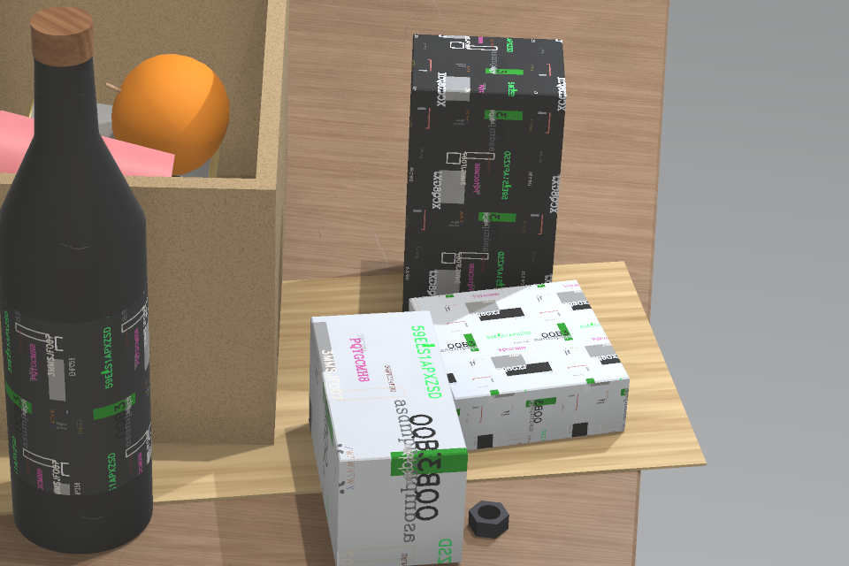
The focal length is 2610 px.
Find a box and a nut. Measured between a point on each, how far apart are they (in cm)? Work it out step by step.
Box: pixel (482, 163), depth ≈ 152.8 cm
Nut: pixel (488, 519), depth ≈ 143.8 cm
Difference in the image plane ≈ 20.0 cm
Depth difference = 152.8 - 143.8 = 9.0 cm
Distance = sqrt(difference in the image plane^2 + depth difference^2) = sqrt(20.0^2 + 9.0^2) = 21.9 cm
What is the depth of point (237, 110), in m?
1.695
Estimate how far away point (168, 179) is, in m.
1.394
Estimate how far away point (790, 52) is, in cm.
354.4
